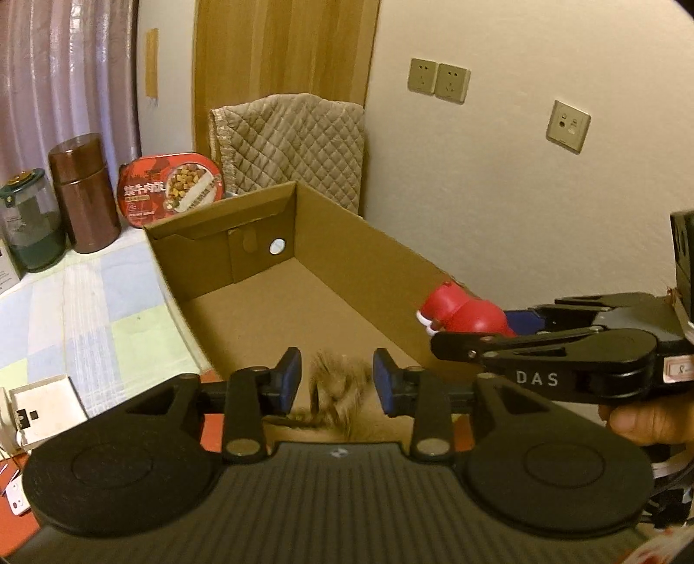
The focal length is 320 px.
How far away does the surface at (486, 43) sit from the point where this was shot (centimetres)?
53.0 centimetres.

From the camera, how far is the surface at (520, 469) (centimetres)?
4.8 centimetres.

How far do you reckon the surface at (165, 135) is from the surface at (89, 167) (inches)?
16.9 inches.

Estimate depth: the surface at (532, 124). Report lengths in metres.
0.546 metres.

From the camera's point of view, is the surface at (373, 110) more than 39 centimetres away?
Yes.

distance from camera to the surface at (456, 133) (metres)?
0.690 metres.

